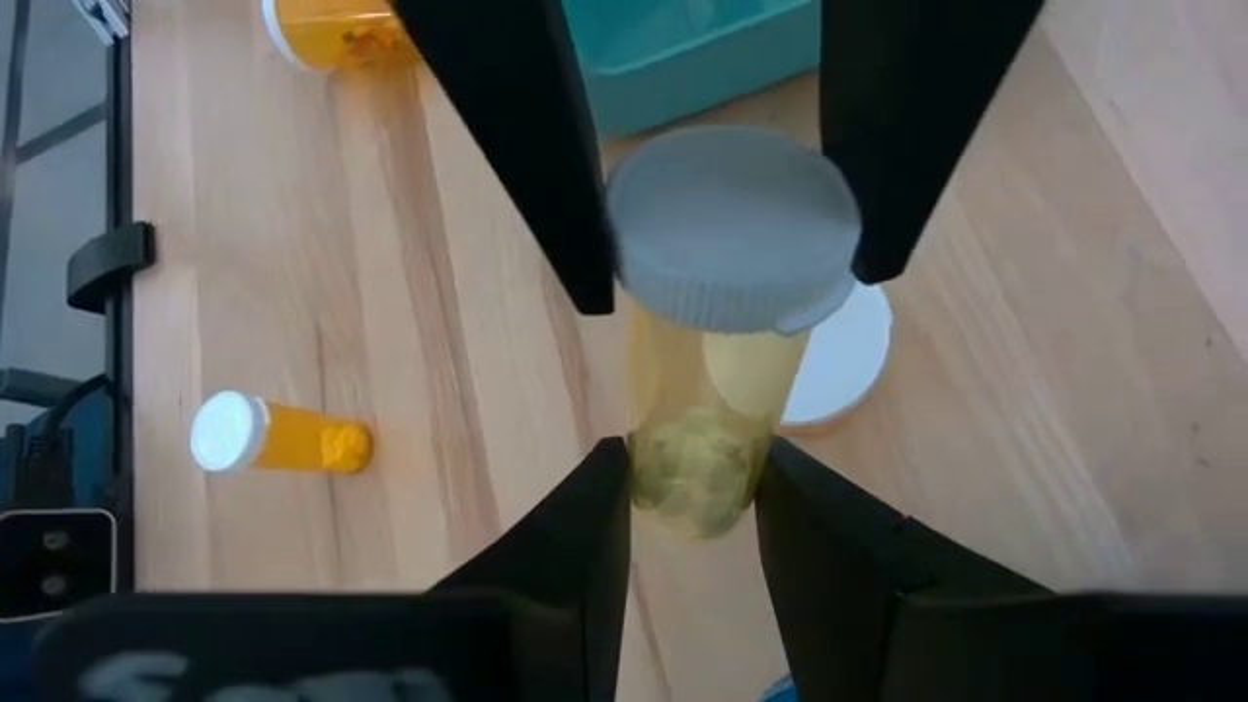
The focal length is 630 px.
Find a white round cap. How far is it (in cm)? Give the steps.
Pixel: (231, 418)
Endpoints: (230, 390), (230, 468)
Apparent size = 468 − 390 = 78 px
Real size ≈ 2.6 cm
Distance = focal length × real size / apparent size = 630 × 2.6 / 78 = 21.0 cm
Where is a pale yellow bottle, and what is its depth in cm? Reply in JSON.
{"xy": [730, 203], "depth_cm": 6.2}
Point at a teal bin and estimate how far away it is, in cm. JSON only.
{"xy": [677, 55], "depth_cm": 19.5}
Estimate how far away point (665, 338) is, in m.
0.068
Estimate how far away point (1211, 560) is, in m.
0.167
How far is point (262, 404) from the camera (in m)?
0.208
